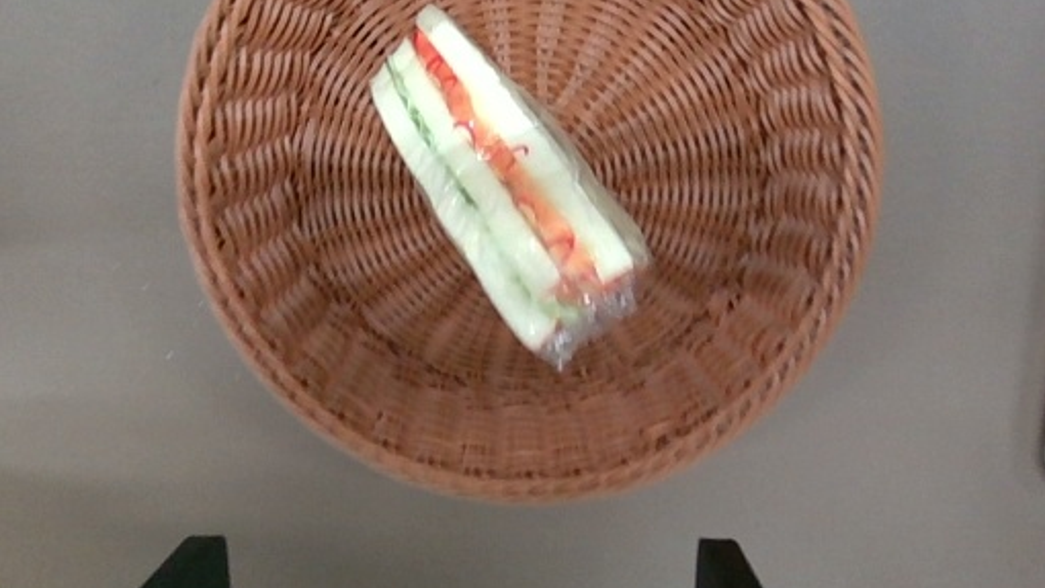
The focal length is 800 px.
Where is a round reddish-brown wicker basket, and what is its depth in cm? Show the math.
Location: (275, 37)
Edge pixels: (204, 274), (852, 30)
Size in the image = sqrt((852 - 204)**2 + (274 - 30)**2) = 692 px
True size ~ 28.5 cm
Depth = focal length * true size / size in the image = 800 * 28.5 / 692 = 32.9 cm
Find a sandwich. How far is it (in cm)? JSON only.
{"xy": [507, 183], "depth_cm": 28.6}
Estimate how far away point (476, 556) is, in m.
0.460
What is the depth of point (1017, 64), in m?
0.367
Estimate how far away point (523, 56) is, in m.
0.351
